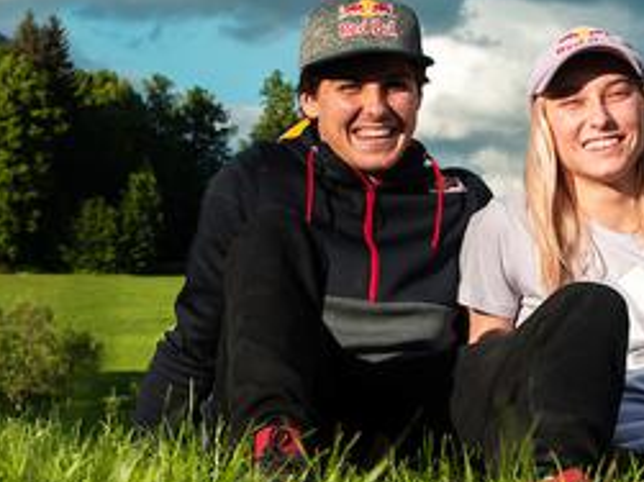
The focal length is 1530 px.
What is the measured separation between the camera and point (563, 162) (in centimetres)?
561

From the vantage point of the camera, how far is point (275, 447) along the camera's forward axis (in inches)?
178

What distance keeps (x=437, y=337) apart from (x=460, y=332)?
0.52 ft

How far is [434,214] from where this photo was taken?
5997 mm

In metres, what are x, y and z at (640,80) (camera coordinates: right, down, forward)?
(1.15, -0.58, 5.53)

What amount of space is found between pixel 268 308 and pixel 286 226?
1.47ft

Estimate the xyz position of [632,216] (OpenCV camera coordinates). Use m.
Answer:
(1.14, -0.09, 5.61)

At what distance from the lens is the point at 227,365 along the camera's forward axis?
5.29 metres

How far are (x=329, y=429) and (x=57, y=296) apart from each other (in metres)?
74.9

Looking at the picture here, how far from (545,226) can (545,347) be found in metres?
0.89

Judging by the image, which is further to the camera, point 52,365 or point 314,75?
point 52,365

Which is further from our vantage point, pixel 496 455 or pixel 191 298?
pixel 191 298

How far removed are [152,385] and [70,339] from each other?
56.1 meters

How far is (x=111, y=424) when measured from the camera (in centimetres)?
531

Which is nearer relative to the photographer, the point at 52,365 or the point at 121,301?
the point at 52,365

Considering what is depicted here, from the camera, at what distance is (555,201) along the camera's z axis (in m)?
5.57

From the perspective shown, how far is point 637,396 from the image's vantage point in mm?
5324

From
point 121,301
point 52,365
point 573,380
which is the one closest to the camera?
point 573,380

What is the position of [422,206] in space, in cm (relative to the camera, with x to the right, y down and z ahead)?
(39, -14, 598)

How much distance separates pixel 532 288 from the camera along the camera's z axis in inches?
213

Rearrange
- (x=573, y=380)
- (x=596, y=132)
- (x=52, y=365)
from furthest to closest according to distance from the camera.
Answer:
1. (x=52, y=365)
2. (x=596, y=132)
3. (x=573, y=380)

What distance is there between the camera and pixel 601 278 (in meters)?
5.51

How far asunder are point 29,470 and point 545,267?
2329 mm
